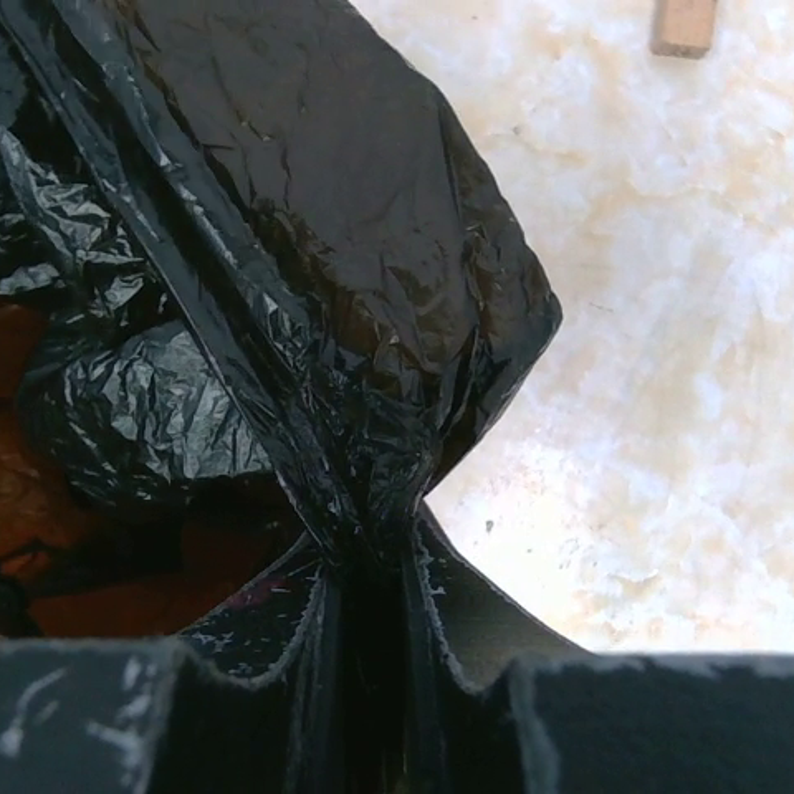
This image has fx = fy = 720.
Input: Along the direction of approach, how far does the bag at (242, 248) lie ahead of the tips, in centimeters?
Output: 0.8 cm
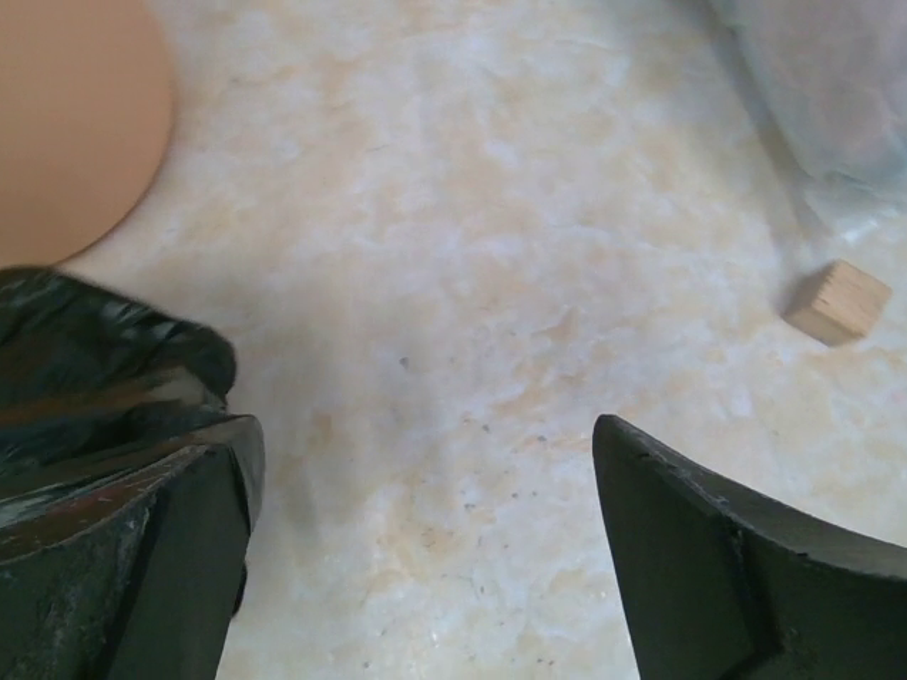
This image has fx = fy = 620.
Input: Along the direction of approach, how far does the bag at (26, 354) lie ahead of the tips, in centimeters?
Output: 5.3 cm
